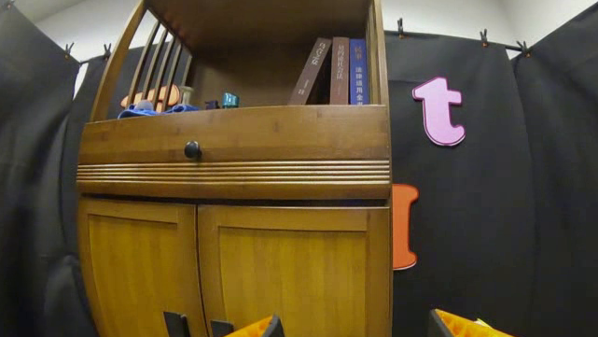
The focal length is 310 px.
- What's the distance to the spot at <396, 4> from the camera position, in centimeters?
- 179.6 cm.
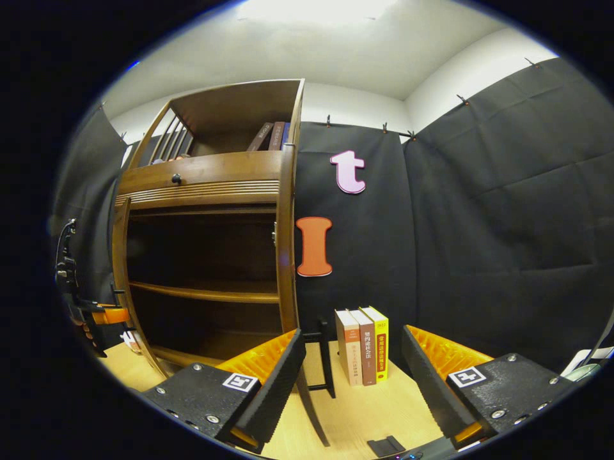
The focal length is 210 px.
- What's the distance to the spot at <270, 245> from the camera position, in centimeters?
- 83.8 cm.
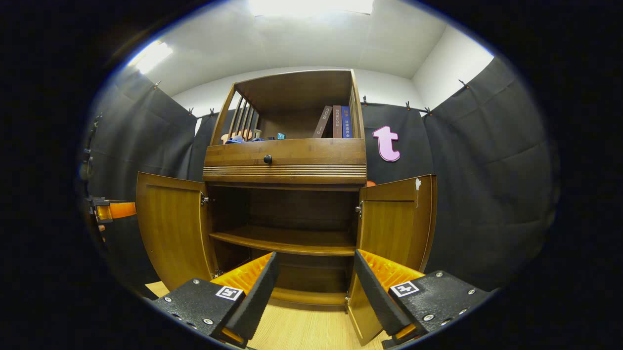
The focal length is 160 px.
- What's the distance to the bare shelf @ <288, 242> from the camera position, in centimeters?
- 51.6 cm.
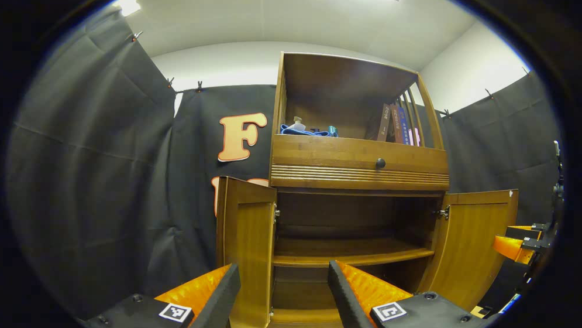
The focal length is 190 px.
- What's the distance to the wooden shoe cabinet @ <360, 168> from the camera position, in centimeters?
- 46.2 cm.
